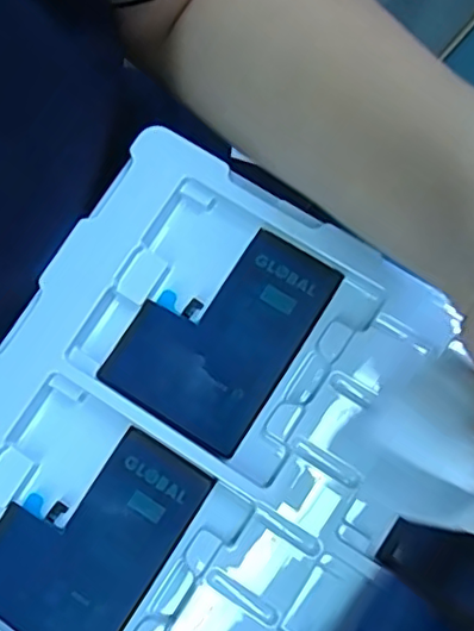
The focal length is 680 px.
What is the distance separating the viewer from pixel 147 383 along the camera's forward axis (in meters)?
0.283

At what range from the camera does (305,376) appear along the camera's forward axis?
0.283m

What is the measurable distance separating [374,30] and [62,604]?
0.248 m

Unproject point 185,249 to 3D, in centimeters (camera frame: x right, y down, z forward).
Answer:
(-2.3, -2.9, 29.8)

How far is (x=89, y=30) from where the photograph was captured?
10.65 inches

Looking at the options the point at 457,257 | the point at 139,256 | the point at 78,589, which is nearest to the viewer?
the point at 457,257

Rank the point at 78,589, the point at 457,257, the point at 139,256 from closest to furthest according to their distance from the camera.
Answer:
the point at 457,257 → the point at 78,589 → the point at 139,256

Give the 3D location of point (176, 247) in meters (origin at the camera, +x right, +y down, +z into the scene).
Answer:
(-0.026, -0.030, 0.298)

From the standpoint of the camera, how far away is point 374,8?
0.261 m

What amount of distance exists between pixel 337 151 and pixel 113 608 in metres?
0.195

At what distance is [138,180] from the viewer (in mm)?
299

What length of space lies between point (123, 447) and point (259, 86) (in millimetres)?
156

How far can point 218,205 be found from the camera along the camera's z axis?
0.302m

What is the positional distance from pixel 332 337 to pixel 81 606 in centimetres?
14.7

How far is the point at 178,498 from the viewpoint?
273mm

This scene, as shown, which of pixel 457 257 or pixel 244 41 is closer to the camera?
pixel 457 257

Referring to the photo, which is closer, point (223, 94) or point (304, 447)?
point (304, 447)

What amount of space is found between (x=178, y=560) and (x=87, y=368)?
3.40 inches

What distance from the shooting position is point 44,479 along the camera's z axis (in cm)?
27.9

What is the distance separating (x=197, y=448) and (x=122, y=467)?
3.2cm

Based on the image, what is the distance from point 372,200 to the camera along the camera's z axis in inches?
9.66

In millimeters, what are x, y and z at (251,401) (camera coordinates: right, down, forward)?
(6, 36, 280)
